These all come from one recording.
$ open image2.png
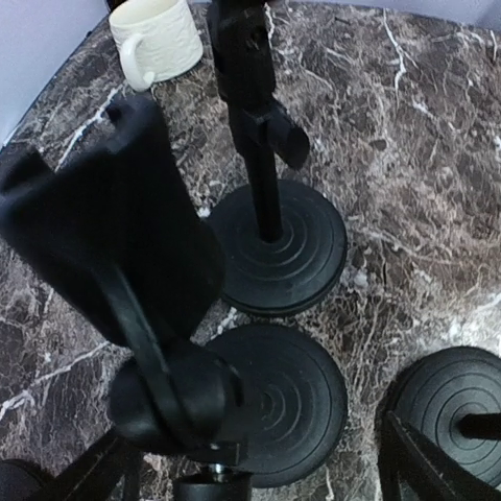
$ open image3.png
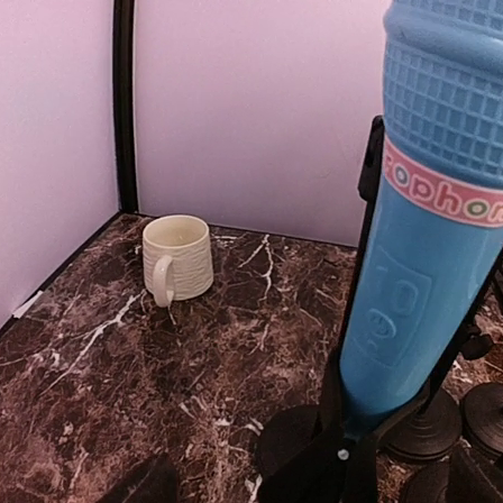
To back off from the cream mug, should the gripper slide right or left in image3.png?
Right.
